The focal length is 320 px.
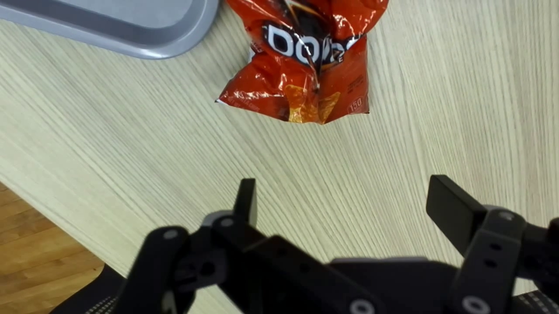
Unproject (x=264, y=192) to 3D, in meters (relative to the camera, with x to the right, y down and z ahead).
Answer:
(-0.019, 0.044, 0.351)

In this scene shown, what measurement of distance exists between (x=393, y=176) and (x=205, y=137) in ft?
0.661

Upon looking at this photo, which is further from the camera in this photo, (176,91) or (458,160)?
(458,160)

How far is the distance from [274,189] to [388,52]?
178mm

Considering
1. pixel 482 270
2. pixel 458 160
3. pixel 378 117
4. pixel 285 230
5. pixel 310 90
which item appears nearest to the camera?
pixel 482 270

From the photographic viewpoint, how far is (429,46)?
0.876 feet

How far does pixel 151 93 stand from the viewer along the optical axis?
0.284m

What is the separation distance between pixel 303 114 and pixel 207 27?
97mm

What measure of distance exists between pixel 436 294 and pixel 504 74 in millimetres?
277

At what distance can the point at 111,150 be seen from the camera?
0.316 m

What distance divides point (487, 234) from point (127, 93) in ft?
0.936

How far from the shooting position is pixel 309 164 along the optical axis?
0.332 m

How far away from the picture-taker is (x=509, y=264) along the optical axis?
0.082 m

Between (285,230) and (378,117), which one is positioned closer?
(378,117)

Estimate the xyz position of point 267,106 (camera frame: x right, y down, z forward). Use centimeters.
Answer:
(-1.1, -3.6, 24.3)

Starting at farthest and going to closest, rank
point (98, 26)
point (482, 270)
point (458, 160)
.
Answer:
point (458, 160) → point (98, 26) → point (482, 270)

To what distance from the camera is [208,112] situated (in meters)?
0.296

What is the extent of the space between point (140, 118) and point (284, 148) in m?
0.139

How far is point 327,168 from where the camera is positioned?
335 millimetres

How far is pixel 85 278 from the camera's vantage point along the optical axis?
5.177 feet

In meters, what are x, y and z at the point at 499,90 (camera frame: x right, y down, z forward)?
(0.198, -0.057, 0.290)

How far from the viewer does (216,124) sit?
0.303 m

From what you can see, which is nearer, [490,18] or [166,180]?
[490,18]
